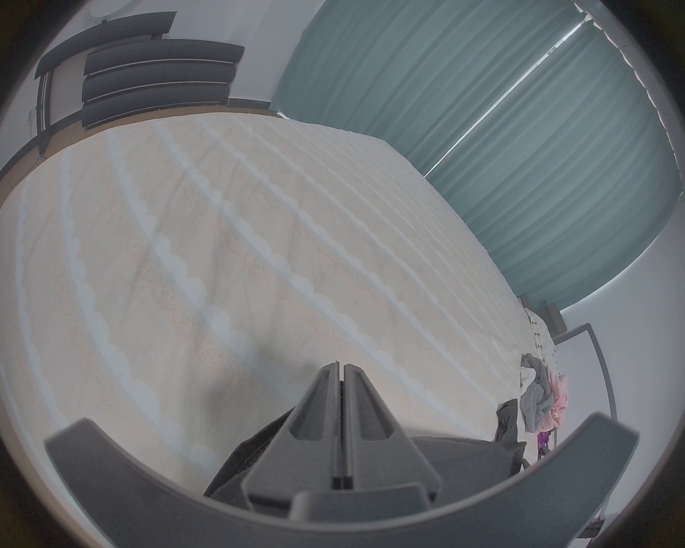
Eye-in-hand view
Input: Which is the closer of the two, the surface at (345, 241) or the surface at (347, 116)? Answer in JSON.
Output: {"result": "surface at (345, 241)"}
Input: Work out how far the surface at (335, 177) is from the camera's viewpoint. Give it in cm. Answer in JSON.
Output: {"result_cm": 32.4}
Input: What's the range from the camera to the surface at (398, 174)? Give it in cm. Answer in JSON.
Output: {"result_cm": 60.9}
